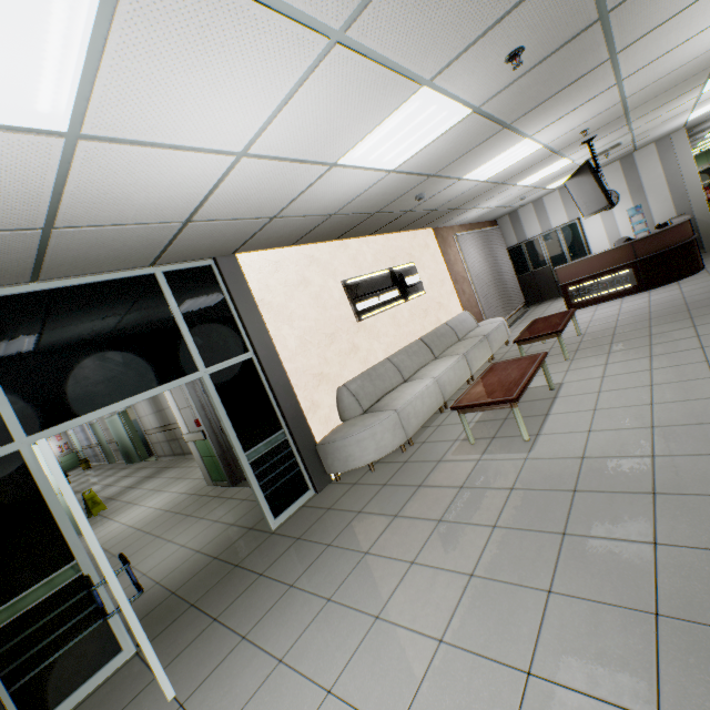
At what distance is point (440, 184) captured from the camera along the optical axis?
5.27 m

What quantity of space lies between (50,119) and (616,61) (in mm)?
4765

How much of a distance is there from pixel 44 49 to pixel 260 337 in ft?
11.1

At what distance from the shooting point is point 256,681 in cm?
231

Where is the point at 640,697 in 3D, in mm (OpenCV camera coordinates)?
(1209, 1449, 1503)

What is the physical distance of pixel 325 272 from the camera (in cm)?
576

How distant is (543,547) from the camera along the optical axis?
244 centimetres

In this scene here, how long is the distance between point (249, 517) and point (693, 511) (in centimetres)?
457

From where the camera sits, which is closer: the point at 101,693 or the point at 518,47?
the point at 518,47

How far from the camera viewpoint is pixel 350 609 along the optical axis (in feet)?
8.47

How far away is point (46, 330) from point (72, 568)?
6.67ft

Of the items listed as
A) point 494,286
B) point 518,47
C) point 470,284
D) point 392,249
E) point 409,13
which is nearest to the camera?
point 409,13

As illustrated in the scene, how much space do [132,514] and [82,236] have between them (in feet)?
21.5

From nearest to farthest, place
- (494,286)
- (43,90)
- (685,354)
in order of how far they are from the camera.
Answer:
1. (43,90)
2. (685,354)
3. (494,286)

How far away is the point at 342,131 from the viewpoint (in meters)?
2.71

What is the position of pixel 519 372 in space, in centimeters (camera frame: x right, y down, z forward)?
(208, 22, 449)

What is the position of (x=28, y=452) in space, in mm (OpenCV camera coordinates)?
(-2646, 786, 2875)

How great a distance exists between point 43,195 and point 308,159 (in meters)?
1.81

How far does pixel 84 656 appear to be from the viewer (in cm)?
286

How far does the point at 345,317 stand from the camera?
19.2ft

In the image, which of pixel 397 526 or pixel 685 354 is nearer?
pixel 397 526

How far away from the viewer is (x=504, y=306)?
35.7ft
